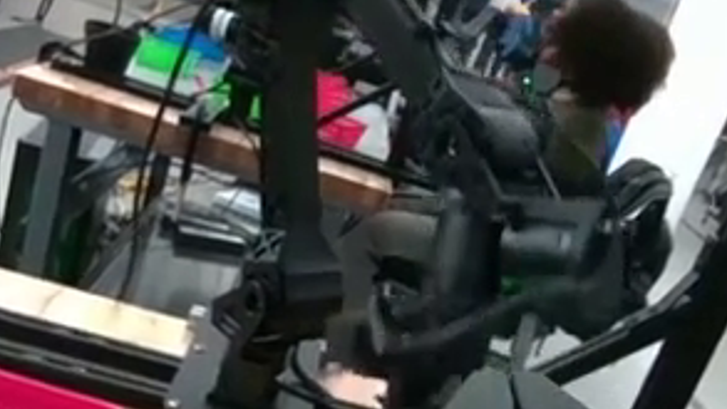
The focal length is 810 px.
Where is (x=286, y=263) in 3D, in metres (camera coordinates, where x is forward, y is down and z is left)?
(0.673, 0.050, 0.062)

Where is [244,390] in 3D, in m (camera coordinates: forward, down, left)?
(0.710, 0.164, 0.103)

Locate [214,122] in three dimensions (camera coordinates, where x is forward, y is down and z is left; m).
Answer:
(1.784, -0.172, 0.313)

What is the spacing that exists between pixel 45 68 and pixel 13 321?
122.2 centimetres

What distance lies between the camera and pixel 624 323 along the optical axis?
0.698 m

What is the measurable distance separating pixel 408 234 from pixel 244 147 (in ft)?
3.514

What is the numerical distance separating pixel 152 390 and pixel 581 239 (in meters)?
0.408

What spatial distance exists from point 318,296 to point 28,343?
274mm

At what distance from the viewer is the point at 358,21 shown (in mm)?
649

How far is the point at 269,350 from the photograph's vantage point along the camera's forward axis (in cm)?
70.6

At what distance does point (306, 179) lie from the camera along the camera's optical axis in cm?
68.4

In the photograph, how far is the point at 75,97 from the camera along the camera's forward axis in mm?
1738

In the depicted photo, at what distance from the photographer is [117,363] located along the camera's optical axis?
74.9 cm

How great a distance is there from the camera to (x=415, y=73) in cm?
63.6

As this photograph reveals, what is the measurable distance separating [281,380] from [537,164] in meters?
0.308

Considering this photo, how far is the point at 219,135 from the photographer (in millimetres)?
1743

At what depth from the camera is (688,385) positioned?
0.708 metres
